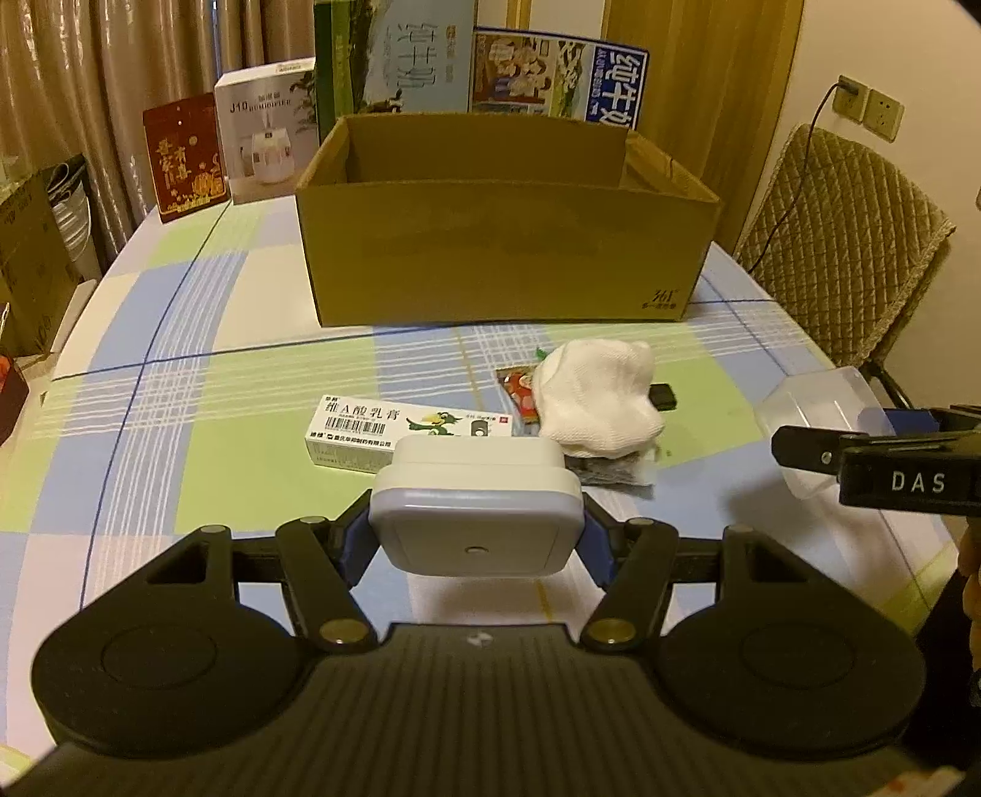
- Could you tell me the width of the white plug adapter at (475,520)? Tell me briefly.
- The white plug adapter at (475,520): about 57 mm.
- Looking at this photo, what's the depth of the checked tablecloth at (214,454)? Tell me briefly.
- Its depth is about 278 mm.
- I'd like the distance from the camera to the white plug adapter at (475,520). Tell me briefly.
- It's about 116 mm away.
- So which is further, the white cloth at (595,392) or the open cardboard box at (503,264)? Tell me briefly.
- The open cardboard box, I'd say.
